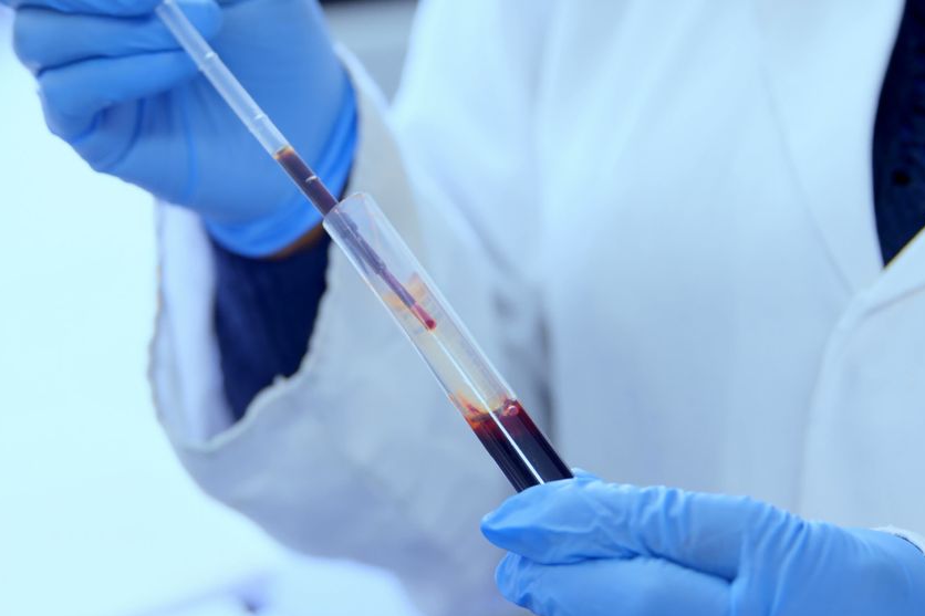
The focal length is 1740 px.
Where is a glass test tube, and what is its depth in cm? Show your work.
Location: (445, 345)
Endpoints: (342, 201), (546, 481)
Apparent size = √((546 - 342)² + (481 - 201)²) = 346 px
Actual size ≈ 10.0 cm
Depth = focal length · actual size / apparent size = 1740 · 10.0 / 346 = 50.3 cm
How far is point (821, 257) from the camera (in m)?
0.594
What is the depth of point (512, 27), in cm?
72.7
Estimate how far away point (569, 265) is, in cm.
66.4
